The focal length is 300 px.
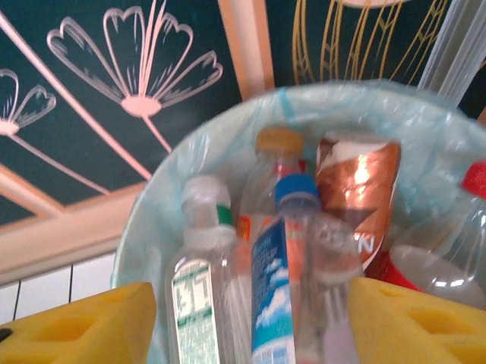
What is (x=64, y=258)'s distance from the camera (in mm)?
546

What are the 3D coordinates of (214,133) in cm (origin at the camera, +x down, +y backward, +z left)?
(-4.0, -23.6, 2.2)

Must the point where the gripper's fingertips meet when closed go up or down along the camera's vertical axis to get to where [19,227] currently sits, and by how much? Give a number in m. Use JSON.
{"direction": "down", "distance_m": 0.034}

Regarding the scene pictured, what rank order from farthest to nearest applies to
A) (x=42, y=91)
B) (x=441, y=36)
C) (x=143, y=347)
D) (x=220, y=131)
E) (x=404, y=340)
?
(x=441, y=36) → (x=42, y=91) → (x=220, y=131) → (x=143, y=347) → (x=404, y=340)

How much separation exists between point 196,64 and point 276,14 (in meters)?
0.095

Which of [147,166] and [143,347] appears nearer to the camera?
[143,347]

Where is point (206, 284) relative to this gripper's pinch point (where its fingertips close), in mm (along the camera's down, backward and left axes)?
(26, -89, 24)

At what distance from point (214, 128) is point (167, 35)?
12.4cm

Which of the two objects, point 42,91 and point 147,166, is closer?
point 42,91

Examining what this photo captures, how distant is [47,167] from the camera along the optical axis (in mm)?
388

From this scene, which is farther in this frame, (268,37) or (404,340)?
(268,37)

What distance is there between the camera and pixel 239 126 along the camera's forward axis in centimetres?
23.7

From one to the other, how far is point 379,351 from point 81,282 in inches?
22.00

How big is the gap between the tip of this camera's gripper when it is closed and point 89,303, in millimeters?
45

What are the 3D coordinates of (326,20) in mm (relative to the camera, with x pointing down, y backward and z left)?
(-174, -314, -88)

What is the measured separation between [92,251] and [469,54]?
64.0 centimetres

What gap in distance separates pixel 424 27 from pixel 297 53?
0.510 feet

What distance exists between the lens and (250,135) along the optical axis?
247mm

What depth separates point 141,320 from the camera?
0.081 meters

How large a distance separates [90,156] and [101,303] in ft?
1.190

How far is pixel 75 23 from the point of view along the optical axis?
0.259 m

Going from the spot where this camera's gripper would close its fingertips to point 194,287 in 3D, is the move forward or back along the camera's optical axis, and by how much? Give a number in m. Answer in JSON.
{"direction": "forward", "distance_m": 0.090}

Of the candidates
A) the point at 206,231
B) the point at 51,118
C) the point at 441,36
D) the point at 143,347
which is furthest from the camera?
the point at 441,36

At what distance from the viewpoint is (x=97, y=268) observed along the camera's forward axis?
0.523 m

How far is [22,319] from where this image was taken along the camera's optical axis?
6.8 cm

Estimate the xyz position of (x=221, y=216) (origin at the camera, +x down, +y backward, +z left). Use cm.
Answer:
(2.2, -21.1, 1.4)

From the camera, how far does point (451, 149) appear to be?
7.92 inches
